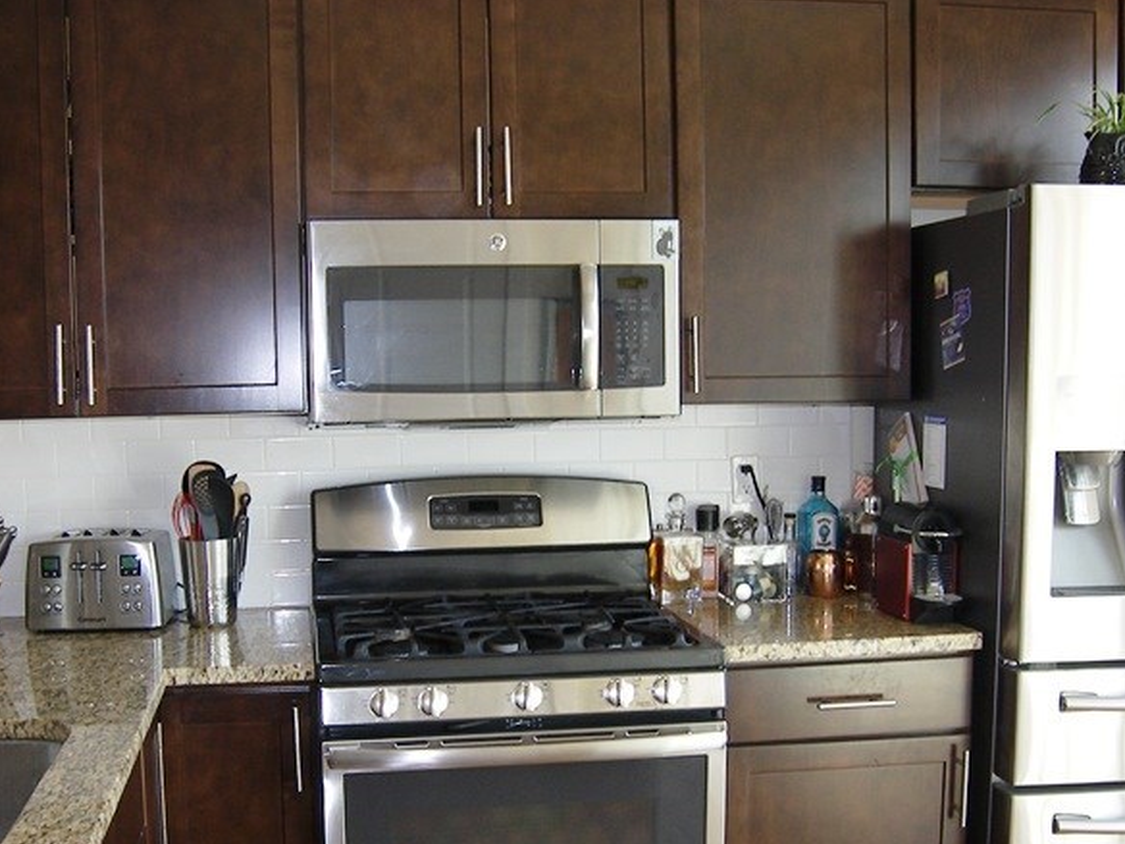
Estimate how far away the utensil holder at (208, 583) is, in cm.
292.9
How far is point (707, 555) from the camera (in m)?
3.162
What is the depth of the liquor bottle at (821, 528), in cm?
323.6
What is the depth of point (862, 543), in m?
3.201
